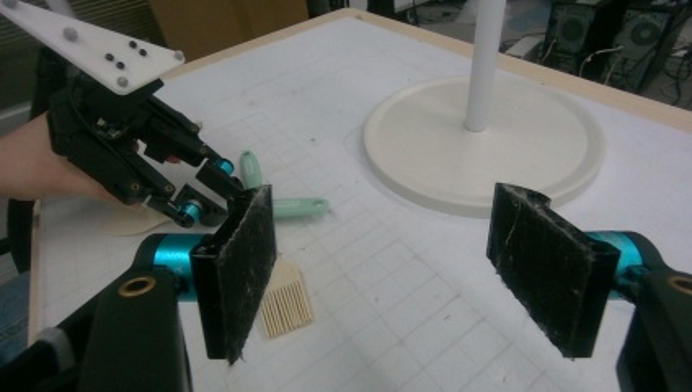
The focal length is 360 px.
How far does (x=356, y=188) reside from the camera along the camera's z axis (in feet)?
1.000

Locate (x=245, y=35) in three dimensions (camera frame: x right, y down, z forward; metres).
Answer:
(-0.514, -0.813, 1.797)

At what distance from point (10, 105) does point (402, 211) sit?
2.743m

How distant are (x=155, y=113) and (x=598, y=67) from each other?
5.423 ft

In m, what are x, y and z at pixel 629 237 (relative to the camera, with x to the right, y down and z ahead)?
(0.061, 0.009, 0.075)

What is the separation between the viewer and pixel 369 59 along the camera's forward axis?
0.493 meters

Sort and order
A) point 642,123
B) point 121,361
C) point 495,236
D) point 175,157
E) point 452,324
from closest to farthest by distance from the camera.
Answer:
point 121,361 → point 495,236 → point 452,324 → point 175,157 → point 642,123

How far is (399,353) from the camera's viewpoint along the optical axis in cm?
20.1

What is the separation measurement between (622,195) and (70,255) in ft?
1.433

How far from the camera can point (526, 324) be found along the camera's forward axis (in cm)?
20.3

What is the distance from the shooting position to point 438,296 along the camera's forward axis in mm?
223

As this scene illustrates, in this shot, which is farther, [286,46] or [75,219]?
[286,46]

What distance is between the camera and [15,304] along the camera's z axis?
339 mm

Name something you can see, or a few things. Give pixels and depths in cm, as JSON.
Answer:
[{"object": "handles", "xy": [299, 206], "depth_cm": 27.3}]

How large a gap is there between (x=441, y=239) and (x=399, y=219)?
0.118 ft

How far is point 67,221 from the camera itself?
32.4cm

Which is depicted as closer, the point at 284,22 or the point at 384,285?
the point at 384,285

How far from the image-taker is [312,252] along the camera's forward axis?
261 mm
